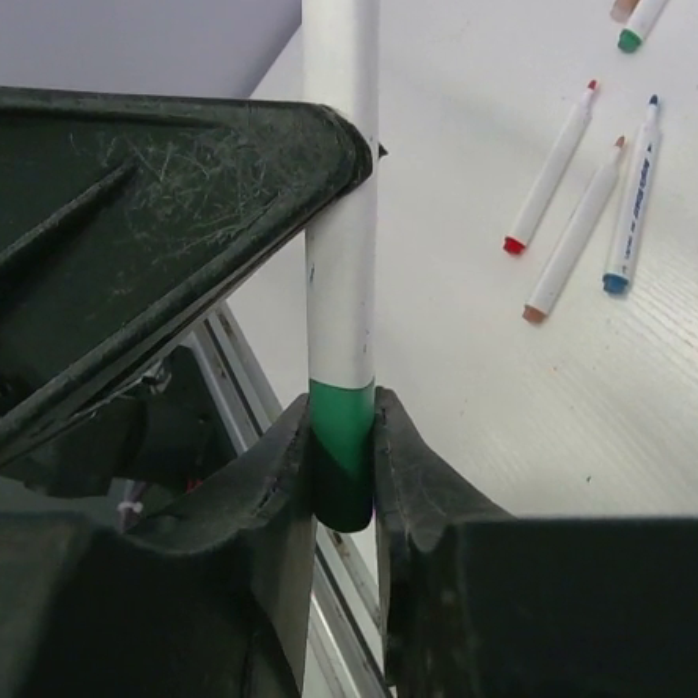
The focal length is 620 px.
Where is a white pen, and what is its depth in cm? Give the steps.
Location: (580, 225)
Opposite edges: (531, 321), (623, 144)
Size in the image = √((623 - 531)² + (321 - 144)²) = 199 px
Real size ≈ 10.9 cm
Depth = focal length × real size / size in the image = 620 × 10.9 / 199 = 34.0 cm
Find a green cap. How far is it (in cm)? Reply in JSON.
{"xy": [629, 41], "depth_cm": 34.8}
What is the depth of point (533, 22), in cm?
40.8
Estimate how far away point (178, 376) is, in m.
0.529
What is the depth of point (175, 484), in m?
0.480
